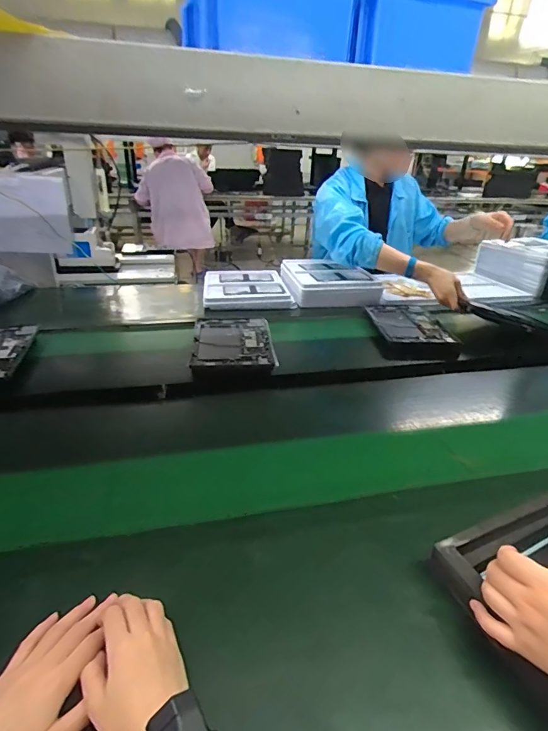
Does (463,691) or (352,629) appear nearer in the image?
(463,691)

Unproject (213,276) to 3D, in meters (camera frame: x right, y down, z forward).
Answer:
(-0.183, -0.271, 1.291)

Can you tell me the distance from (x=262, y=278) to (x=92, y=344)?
571 millimetres

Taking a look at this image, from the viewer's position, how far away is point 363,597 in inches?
16.88

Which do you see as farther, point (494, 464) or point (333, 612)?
point (494, 464)

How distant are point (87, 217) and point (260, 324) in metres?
0.895

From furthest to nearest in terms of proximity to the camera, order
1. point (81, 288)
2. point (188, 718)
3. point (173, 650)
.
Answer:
point (81, 288) > point (173, 650) > point (188, 718)

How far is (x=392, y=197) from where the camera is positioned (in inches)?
55.23

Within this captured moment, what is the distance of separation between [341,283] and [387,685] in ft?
3.041

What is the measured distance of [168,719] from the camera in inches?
10.55

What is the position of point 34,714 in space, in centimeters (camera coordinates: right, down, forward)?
(-17.7, 25.7, 31.3)

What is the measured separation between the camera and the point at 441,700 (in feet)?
1.194

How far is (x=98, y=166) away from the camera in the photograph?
145.6 centimetres

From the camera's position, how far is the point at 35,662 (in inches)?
13.55

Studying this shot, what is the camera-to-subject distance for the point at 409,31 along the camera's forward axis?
59.6 centimetres

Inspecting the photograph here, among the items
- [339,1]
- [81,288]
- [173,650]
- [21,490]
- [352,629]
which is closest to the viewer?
[173,650]

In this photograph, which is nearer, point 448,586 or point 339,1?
point 448,586

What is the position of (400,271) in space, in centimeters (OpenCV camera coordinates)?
(34.4, -25.6, 115.7)

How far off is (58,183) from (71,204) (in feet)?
0.366

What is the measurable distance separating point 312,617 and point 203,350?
585 millimetres

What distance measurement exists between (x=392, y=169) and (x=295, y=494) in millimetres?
1149

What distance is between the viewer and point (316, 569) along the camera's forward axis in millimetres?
446

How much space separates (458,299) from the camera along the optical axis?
3.464ft
